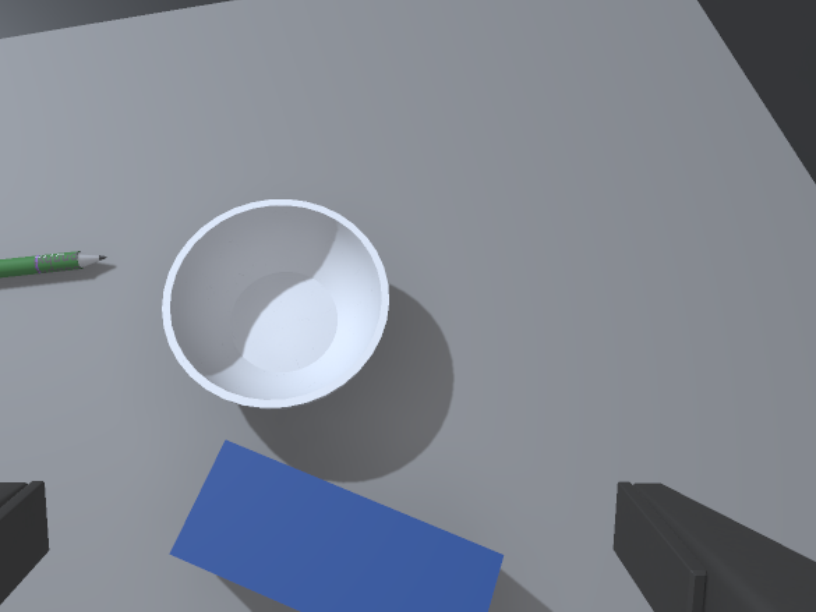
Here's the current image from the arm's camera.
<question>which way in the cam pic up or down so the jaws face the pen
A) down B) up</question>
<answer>B</answer>
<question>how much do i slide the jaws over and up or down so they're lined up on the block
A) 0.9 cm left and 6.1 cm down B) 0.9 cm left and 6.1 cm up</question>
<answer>A</answer>
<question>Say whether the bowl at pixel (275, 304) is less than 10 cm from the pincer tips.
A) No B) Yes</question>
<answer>A</answer>
